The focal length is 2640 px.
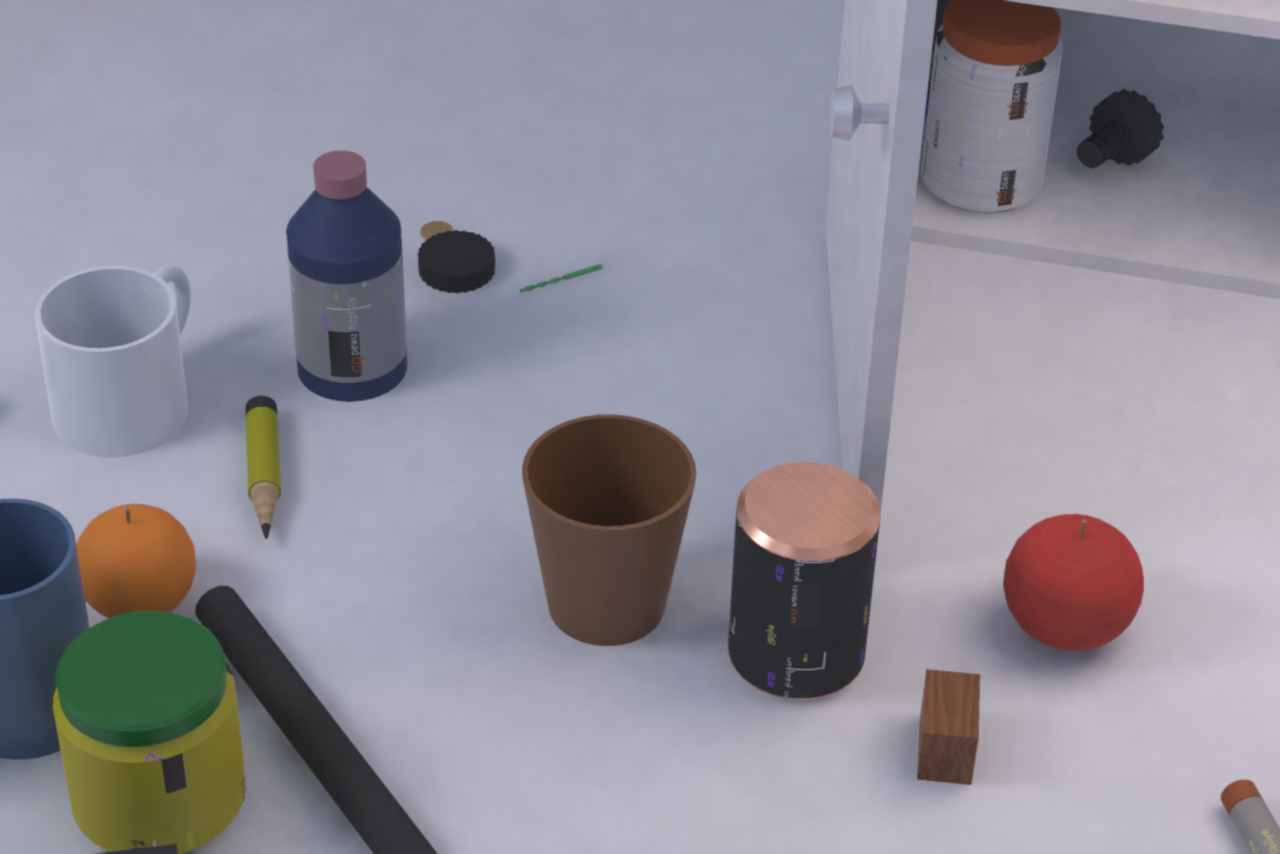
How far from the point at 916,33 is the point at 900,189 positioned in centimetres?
9.0

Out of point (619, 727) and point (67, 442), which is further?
point (67, 442)

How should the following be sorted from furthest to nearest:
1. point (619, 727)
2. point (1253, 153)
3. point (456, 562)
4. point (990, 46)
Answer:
point (1253, 153), point (990, 46), point (456, 562), point (619, 727)

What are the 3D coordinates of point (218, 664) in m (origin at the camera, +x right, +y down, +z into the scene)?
(-0.204, 0.115, 1.274)

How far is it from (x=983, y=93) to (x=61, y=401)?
1.955ft

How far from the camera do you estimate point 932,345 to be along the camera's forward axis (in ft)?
5.337

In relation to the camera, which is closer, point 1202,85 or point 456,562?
point 456,562

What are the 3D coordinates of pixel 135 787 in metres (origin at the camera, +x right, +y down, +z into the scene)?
(-0.242, 0.173, 1.263)

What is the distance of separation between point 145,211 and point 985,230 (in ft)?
1.788

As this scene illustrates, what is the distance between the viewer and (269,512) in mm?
1480

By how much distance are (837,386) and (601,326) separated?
0.156m

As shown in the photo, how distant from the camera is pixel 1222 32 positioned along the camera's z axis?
178.6 centimetres

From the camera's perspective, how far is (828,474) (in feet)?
4.487

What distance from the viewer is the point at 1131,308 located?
1659mm

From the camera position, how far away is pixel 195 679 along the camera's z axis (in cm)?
126.6

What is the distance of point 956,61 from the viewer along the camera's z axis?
5.407ft

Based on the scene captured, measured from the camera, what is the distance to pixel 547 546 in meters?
1.382
